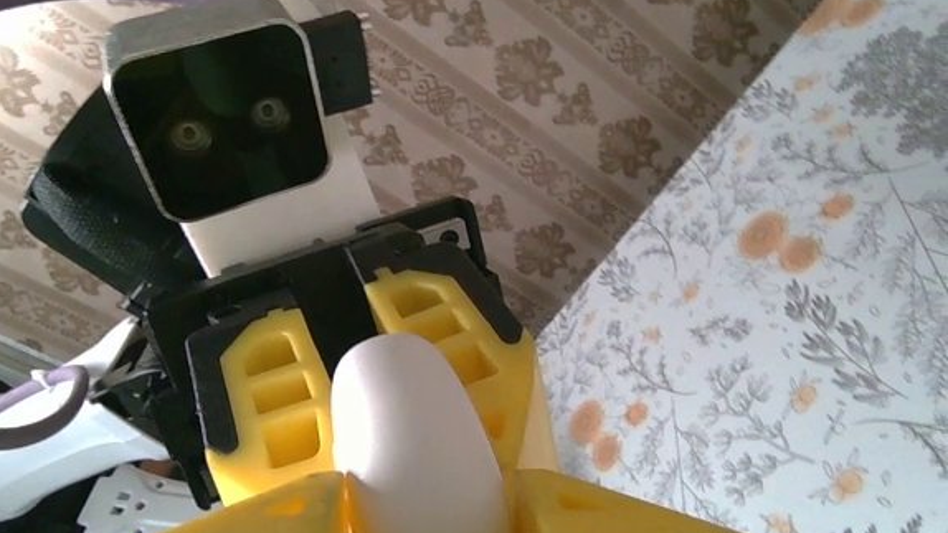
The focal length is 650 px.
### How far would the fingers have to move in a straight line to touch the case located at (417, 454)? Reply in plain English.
Close to 0.014 metres.

